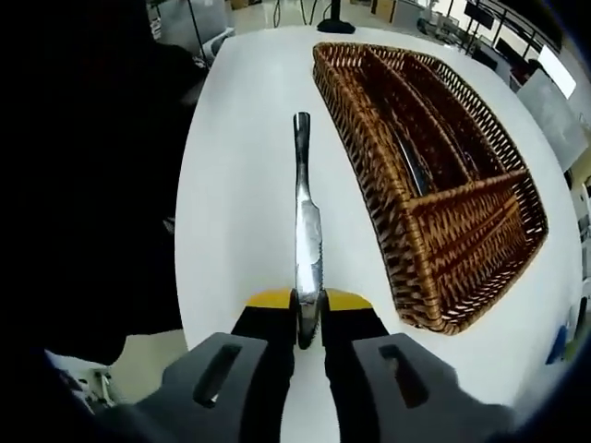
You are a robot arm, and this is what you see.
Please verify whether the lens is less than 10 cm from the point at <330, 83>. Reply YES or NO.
NO
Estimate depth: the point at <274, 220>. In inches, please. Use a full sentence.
From where the picture was taken, the point at <274, 220> is about 6.1 in away.
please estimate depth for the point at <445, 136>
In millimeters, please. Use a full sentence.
The camera is separated from the point at <445, 136> by 142 mm.
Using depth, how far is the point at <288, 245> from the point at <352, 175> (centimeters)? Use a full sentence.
From the point at <288, 245> to the point at <352, 175> it is 8.7 cm.
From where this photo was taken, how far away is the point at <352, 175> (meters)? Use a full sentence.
Measured from the camera, the point at <352, 175> is 0.179 m away.
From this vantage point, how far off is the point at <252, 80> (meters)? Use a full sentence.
The depth of the point at <252, 80> is 0.245 m.
